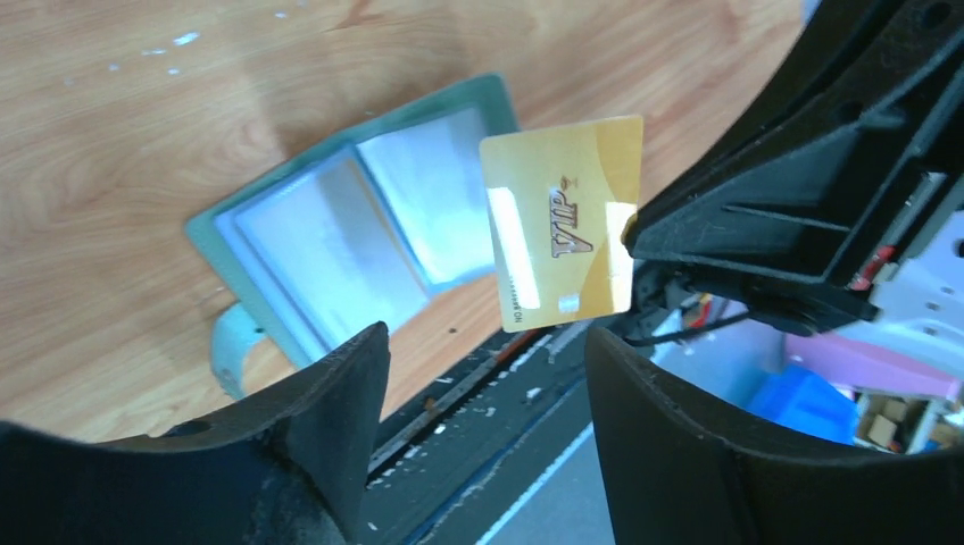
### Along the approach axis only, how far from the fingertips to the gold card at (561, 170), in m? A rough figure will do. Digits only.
0.05

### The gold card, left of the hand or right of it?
right

